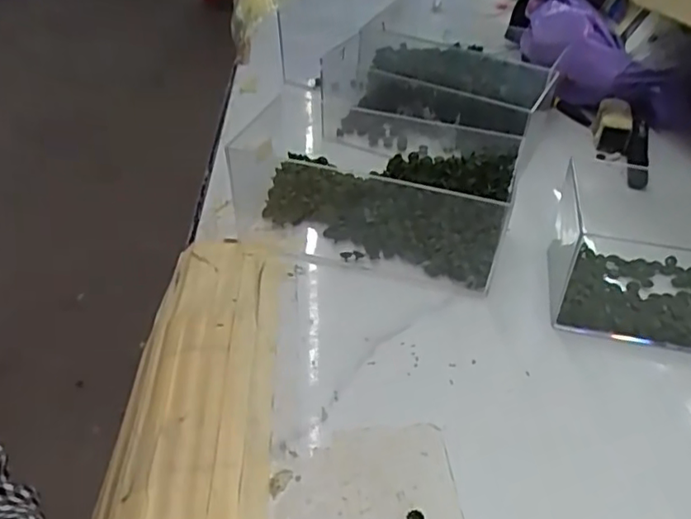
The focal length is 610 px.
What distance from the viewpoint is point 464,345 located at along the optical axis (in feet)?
1.153

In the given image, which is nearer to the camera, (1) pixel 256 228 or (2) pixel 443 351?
(2) pixel 443 351

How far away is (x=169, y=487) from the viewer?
27.4 centimetres

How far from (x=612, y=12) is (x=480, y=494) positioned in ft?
1.637

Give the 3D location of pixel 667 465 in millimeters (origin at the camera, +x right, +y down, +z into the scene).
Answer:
(156, 100, 291)

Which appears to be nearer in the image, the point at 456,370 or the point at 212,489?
the point at 212,489

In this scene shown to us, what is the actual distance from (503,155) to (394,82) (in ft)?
0.543

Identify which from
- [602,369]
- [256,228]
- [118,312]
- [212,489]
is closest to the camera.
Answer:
[212,489]

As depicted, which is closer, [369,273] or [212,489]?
[212,489]

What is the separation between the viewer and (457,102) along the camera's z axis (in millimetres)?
465

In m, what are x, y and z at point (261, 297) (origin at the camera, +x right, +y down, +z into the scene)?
(-0.051, 0.023, 0.377)

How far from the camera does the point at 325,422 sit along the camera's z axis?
0.310 m

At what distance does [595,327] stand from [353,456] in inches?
6.50

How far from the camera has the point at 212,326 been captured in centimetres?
34.7

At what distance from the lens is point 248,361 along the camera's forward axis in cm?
33.5

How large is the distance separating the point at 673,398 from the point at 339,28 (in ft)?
1.687

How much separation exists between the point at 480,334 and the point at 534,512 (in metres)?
0.109

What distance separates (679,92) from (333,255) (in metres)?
0.388

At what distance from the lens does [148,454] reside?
29.0cm

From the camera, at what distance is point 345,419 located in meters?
0.314

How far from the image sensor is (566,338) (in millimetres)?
355

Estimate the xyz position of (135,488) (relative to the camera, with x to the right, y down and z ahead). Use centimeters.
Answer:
(-9.2, 10.1, 27.4)

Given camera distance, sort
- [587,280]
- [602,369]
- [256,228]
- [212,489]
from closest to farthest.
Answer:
[212,489]
[602,369]
[587,280]
[256,228]
